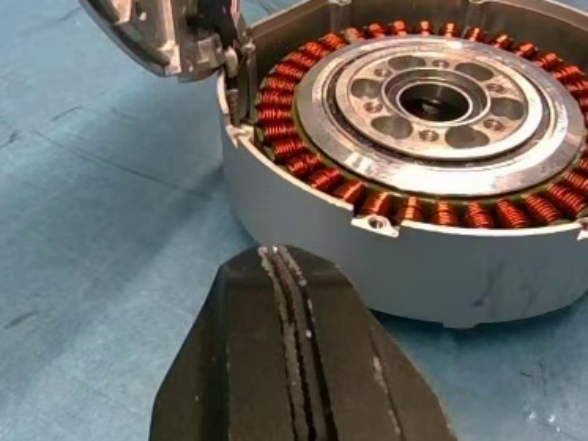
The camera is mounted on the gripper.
The motor housing seen at (456, 177) appears at a camera distance of 12 cm.
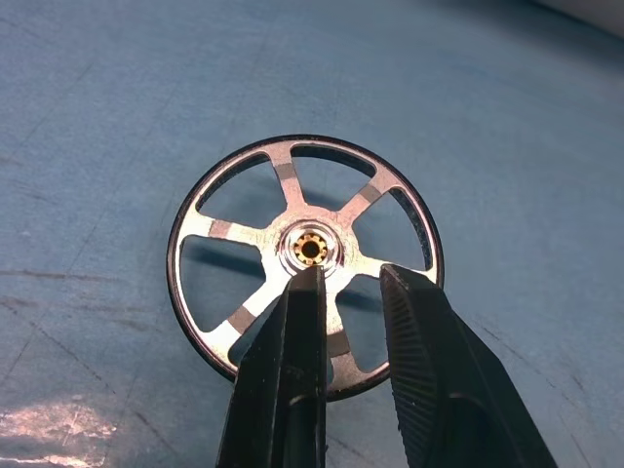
The spot at pixel (82, 285) appears at a camera distance of 13 cm.
